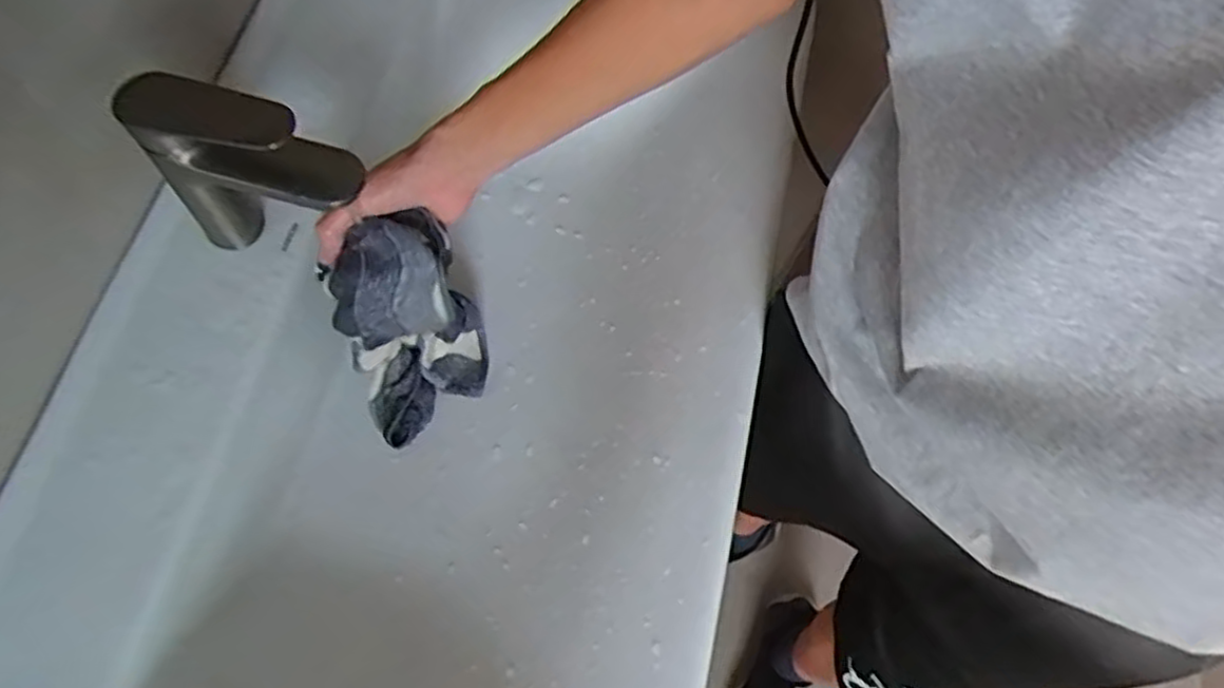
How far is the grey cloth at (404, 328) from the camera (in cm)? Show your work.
Opposite edges: (352, 227), (431, 418)
Real size: about 17.5 cm
Apparent size = sqrt((431 - 352)^2 + (418 - 227)^2) = 207 px
Focal length: about 770 px
Distance from the camera = focal length * real size / apparent size = 770 * 17.5 / 207 = 65.1 cm
